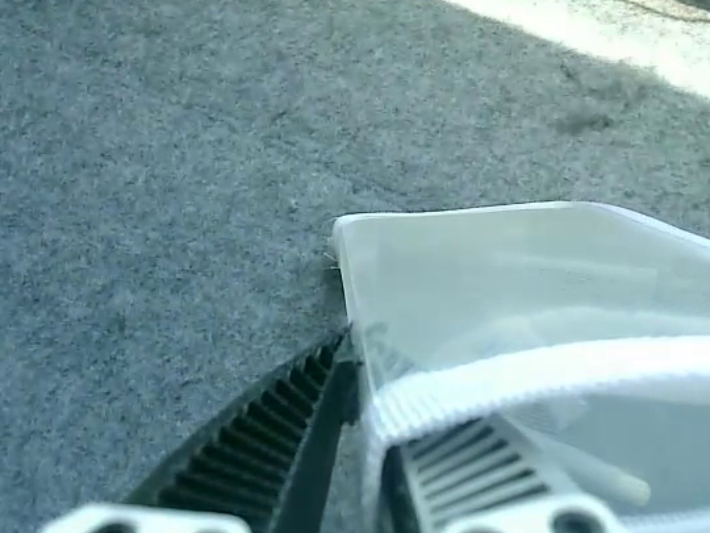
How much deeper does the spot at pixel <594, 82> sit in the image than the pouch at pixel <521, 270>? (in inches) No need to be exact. approximately 2in
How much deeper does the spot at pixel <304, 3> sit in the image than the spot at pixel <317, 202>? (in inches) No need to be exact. approximately 2in
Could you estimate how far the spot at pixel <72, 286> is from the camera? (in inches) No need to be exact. approximately 13in
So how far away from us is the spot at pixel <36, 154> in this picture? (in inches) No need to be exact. approximately 14in
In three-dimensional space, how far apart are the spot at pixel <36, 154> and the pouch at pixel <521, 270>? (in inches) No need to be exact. approximately 11in
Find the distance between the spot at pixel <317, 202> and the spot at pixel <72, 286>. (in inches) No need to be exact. approximately 5in
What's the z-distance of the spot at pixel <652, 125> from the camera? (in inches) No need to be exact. approximately 13in
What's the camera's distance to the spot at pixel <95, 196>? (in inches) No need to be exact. approximately 14in
